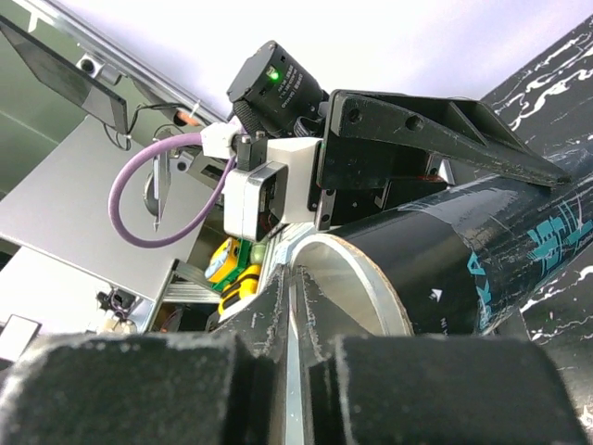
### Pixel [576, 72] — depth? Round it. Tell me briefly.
The camera is 48 centimeters from pixel [576, 72].

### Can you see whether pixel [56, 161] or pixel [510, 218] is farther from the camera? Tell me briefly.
Pixel [56, 161], I'd say.

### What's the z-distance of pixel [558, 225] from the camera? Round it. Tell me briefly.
Estimated at 17 centimeters.

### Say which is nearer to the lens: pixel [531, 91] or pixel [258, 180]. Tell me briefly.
Pixel [258, 180] is nearer.

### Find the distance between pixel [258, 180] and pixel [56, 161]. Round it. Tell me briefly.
It comes to 254 centimeters.

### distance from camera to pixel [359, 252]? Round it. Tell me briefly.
It's about 12 centimeters away.

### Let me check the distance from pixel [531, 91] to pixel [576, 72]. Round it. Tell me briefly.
Straight line: 6 centimeters.

